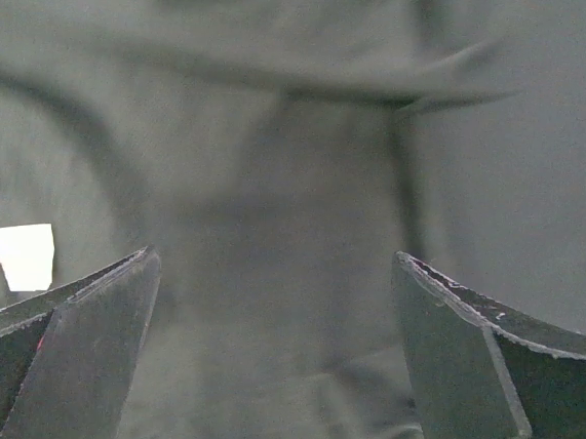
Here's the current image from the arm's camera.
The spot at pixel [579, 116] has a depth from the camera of 30.4cm.
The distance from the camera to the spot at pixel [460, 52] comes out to 26.3cm.
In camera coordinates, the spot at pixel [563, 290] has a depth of 33.7cm.
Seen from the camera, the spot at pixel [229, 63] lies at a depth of 22.1cm.
